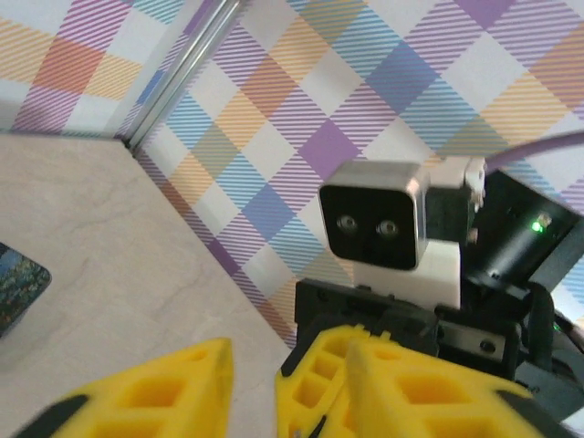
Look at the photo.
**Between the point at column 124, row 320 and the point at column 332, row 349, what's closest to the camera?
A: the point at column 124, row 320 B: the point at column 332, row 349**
B

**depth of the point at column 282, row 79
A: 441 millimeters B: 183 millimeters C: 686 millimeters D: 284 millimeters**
C

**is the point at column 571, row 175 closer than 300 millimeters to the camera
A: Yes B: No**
B

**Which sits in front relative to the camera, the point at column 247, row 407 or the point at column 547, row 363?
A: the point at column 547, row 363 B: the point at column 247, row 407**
A

